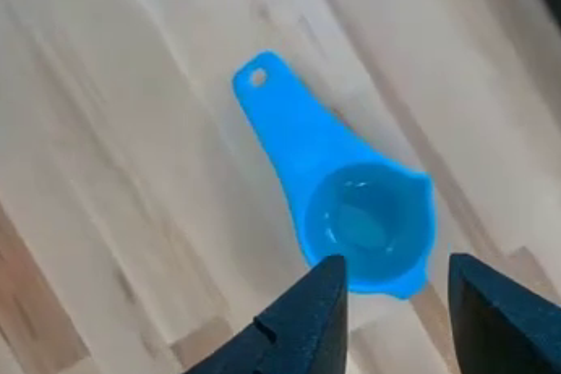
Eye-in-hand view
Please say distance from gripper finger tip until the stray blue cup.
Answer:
158 mm
